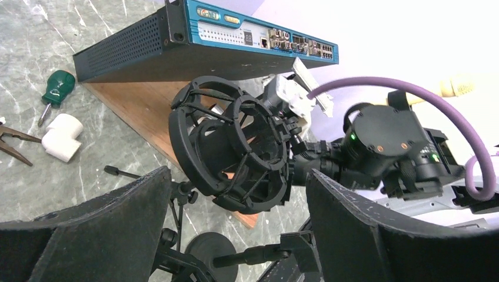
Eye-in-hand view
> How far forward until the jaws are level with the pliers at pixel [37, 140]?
The remaining forward travel before the fingers are even with the pliers at pixel [37, 140] is 5.7 inches.
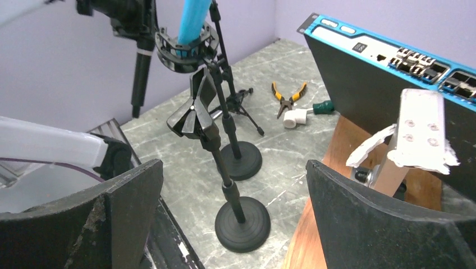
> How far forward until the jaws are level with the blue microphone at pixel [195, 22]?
The remaining forward travel before the fingers are even with the blue microphone at pixel [195, 22] is 10.6 inches.
